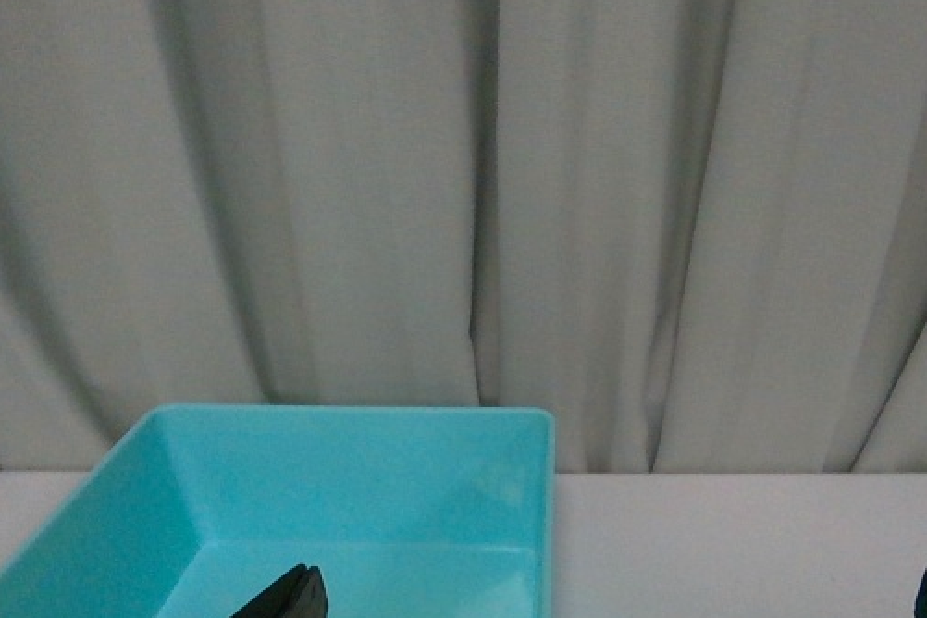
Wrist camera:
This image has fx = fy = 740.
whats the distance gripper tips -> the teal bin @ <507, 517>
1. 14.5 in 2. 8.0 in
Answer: 1. 14.5 in
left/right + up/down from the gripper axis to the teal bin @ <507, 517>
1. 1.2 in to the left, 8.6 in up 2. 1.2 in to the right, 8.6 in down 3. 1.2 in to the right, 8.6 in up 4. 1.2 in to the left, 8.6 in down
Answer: 4. 1.2 in to the left, 8.6 in down
